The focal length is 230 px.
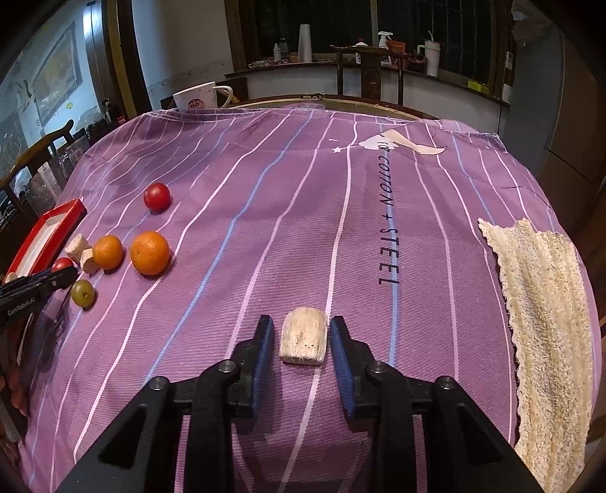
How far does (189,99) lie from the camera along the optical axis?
1.213ft

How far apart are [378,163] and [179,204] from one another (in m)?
0.222

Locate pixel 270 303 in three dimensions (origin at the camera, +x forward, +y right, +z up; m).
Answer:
(0.140, -0.017, -0.025)

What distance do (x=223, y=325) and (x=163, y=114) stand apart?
0.522m

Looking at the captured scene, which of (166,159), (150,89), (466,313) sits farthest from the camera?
(150,89)

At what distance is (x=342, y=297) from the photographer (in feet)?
0.459

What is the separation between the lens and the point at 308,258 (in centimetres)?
15.9

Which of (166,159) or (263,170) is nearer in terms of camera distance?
(263,170)

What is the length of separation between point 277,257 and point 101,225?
0.256 m

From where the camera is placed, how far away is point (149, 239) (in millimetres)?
151

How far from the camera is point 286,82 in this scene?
3.914 ft

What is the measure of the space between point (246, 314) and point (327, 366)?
57 millimetres

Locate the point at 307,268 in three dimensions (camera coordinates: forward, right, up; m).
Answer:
(0.154, 0.005, -0.004)

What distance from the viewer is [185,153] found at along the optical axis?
1.073 feet

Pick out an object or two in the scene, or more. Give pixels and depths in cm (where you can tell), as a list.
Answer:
- white mug (197,98): 37.5 cm
- pale loofah-like mat (541,322)
- beige chunk (303,336): 10.9 cm
- fruit group (150,252): 14.8 cm

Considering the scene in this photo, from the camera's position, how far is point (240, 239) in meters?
0.177

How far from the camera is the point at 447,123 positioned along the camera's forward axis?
34.9 cm

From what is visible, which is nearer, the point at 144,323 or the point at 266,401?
the point at 266,401
